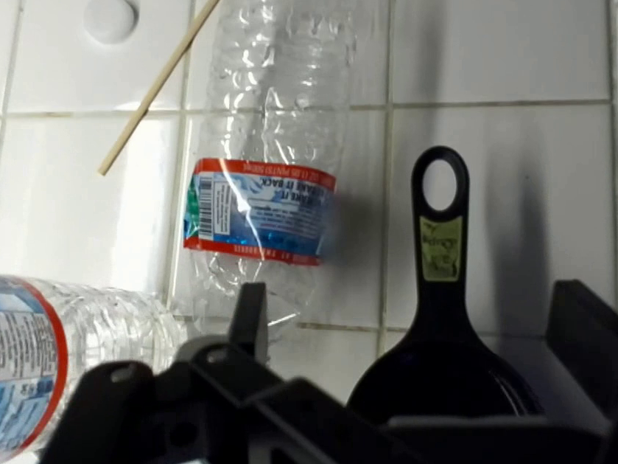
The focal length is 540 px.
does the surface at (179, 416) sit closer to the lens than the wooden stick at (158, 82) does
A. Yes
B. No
A. Yes
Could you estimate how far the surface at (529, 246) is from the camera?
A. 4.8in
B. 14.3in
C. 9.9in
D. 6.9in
C. 9.9in
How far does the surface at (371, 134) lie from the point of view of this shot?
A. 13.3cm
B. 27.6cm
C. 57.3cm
B. 27.6cm
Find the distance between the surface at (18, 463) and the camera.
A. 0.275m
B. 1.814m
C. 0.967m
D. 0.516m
A. 0.275m
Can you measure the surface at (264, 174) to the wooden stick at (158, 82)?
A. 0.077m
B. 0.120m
B. 0.120m
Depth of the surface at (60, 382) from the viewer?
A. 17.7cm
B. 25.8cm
A. 17.7cm
